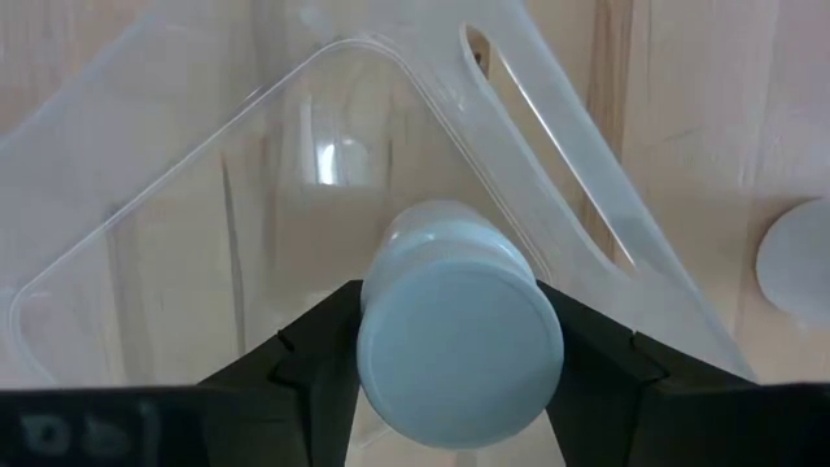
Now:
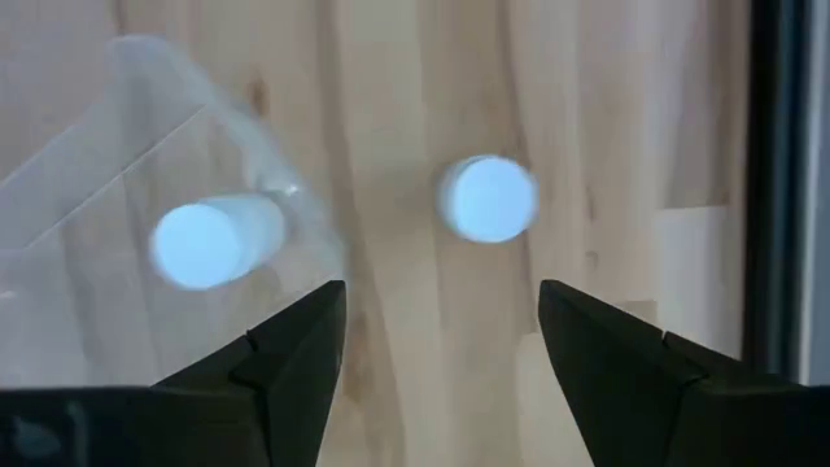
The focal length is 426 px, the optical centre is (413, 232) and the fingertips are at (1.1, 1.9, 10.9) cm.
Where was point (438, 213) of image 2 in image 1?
[758, 284]
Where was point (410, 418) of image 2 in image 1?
out of view
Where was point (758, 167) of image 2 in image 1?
out of view
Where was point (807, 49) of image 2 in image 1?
out of view
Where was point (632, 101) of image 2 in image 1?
out of view
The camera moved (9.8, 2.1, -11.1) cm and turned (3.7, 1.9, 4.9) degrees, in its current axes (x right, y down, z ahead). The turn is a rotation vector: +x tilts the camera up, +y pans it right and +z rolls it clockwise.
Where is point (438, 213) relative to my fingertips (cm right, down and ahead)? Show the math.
In image 1: (758, 284)
Lens distortion: small
With the camera's turn undone = (758, 284) rotated by (-3.7, -1.9, -4.9) degrees = (742, 282)
Disparity in x = 742 − 438 = 304 px
Pixels from centre = 742 − 413 = 329 px
Depth = (focal length × move right − pixels from centre × move ahead) ÷ disparity = (426 × 9.8 − 329 × (-11.1)) ÷ 304 = (4174.8 − (-3651.9)) ÷ 304 = 7826.7 ÷ 304 = 25.7 cm
Right of the camera = (x − centre x) × depth ÷ focal length = (438 − 413) × 25.7 ÷ 426 = 1.5 cm
Down from the camera = (y − centre y) × depth ÷ focal length = (213 − 232) × 25.7 ÷ 426 = -1.1 cm
From the fingertips = (right, down, depth) − fingertips = (1.5, -1.1, 25.7) − (1.1, 1.9, 10.9) = (0.4, -3.0, 14.8) cm
If I closed now, would that point be between the fingertips? no
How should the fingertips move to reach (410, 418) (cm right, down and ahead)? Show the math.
In image 1: out of view, so can't triangulate
Depth ≈ 26.7 cm
Right of the camera = (x − centre x) × depth ÷ focal length = (410 − 413) × 26.7 ÷ 426 = -0.2 cm
Down from the camera = (y − centre y) × depth ÷ focal length = (418 − 232) × 26.7 ÷ 426 = 11.7 cm
From the fingertips = (right, down, depth) − fingertips = (-0.2, 11.7, 26.7) − (1.1, 1.9, 10.9) = (-1.3, 9.8, 15.8) cm
If I closed now, would that point be between the fingertips? no
